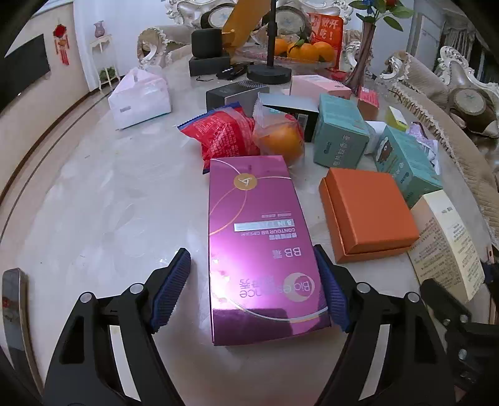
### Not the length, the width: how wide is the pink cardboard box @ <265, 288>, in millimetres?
55 millimeters

